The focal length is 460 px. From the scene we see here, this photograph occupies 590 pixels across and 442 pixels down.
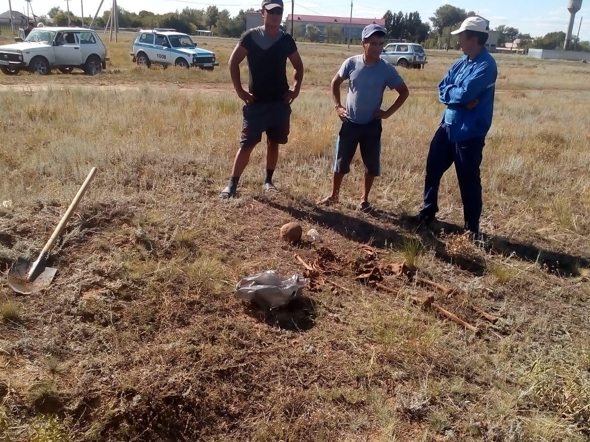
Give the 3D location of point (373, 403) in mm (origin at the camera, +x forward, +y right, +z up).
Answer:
(2521, 440, -1025)

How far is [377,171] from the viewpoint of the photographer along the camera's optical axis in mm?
4747

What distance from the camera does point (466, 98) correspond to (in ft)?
12.7

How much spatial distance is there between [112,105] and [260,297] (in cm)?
725

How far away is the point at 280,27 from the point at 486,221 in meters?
3.06

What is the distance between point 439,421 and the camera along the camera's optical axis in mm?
2413

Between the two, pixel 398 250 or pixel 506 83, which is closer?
pixel 398 250

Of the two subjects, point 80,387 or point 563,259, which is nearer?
point 80,387

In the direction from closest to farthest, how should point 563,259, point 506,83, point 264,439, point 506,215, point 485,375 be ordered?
1. point 264,439
2. point 485,375
3. point 563,259
4. point 506,215
5. point 506,83

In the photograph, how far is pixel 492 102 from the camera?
395 cm

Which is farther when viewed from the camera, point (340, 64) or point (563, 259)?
point (340, 64)

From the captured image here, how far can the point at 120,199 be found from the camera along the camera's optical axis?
433cm

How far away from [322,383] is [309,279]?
1.08 m

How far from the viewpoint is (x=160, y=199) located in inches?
187

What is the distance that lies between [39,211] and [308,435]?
10.2 ft

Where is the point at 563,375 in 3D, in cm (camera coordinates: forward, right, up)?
(259, 157, -90)

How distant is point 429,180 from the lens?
15.0 ft

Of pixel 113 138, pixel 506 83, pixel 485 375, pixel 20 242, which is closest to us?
pixel 485 375

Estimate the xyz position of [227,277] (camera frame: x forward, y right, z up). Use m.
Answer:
(3.52, -0.51, -0.44)

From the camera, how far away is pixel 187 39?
772 inches

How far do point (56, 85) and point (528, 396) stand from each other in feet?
43.6

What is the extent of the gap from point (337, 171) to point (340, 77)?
939 mm

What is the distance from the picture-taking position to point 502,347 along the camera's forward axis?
2.99m
